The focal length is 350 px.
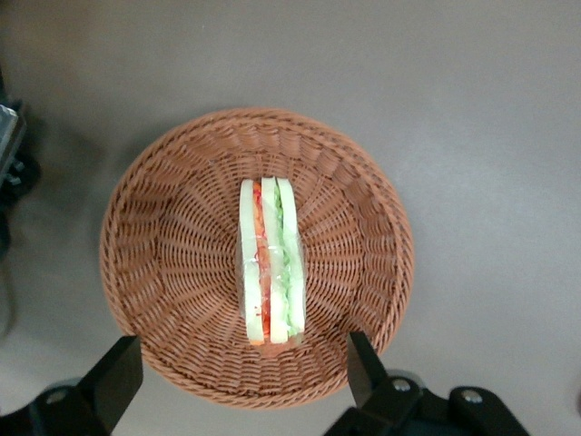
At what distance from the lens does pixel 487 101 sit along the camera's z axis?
13.62 inches

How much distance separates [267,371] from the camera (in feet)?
1.227

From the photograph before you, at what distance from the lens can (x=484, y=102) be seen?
34.6 cm

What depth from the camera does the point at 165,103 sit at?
13.85 inches

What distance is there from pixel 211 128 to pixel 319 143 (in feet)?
0.306

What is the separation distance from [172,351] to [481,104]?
0.400 meters

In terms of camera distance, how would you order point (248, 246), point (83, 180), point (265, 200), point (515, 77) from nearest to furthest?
point (248, 246) < point (265, 200) < point (515, 77) < point (83, 180)

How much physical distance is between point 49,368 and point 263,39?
1.444 feet

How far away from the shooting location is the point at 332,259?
36.1cm

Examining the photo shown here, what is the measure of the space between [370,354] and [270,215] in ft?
0.638

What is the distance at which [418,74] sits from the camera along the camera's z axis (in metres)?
0.342

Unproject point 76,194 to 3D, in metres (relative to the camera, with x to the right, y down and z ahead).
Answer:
(-0.230, -0.030, 0.371)

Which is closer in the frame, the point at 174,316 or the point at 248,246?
the point at 248,246

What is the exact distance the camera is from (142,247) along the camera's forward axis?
354mm

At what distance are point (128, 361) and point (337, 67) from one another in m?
0.311

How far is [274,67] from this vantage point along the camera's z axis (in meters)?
0.344

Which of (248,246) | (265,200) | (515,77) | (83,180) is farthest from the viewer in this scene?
(83,180)

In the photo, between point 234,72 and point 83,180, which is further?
point 83,180

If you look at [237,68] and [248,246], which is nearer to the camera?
[248,246]

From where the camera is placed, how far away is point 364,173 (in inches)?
11.97

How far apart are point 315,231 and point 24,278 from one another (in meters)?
0.330

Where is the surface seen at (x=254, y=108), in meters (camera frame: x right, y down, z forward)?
(-0.033, -0.096, 0.297)

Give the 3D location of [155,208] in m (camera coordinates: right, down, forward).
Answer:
(-0.136, -0.014, 0.348)
